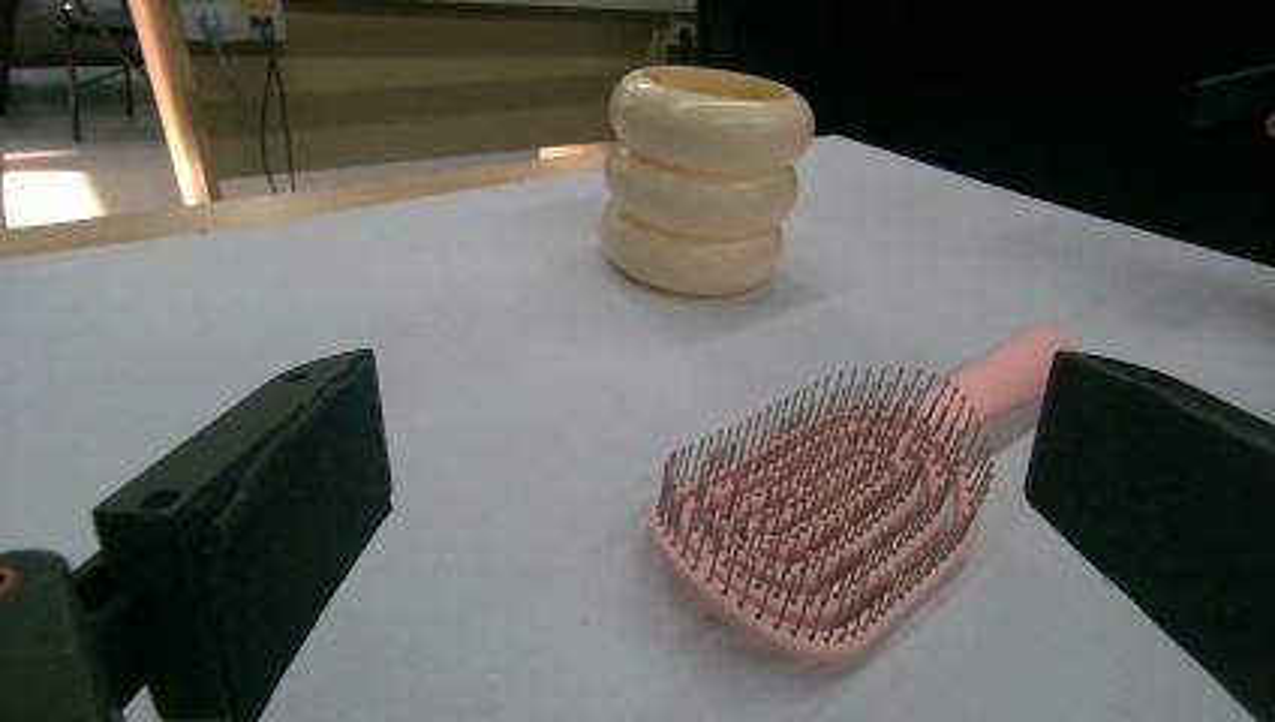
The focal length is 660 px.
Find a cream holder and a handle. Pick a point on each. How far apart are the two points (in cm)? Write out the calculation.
Cream holder: at (714, 127), depth ≈ 29.5 cm
Handle: at (1002, 380), depth ≈ 26.3 cm
Difference in the image plane ≈ 16.0 cm
Depth difference = 29.5 - 26.3 = 3.2 cm
Distance = sqrt(difference in the image plane^2 + depth difference^2) = sqrt(16.0^2 + 3.2^2) = 16.3 cm
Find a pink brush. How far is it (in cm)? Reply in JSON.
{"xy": [813, 515], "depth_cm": 20.3}
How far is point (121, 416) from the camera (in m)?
0.227
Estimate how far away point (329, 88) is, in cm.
138.5
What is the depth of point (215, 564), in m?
0.058
